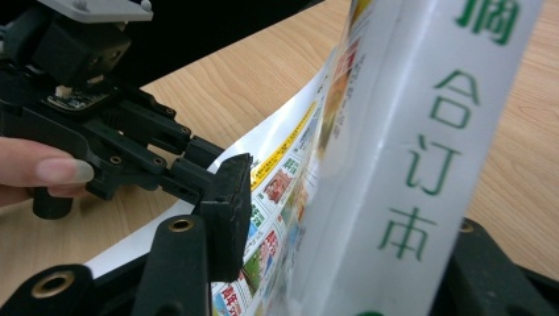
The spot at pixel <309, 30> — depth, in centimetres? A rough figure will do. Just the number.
35
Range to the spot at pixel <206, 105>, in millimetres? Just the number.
297
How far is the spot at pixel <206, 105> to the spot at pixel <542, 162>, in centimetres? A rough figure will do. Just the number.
28
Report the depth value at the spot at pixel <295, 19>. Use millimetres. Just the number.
383
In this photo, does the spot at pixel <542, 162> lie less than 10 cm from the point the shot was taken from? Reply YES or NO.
NO.
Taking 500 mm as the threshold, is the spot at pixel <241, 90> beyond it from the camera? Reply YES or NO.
NO.
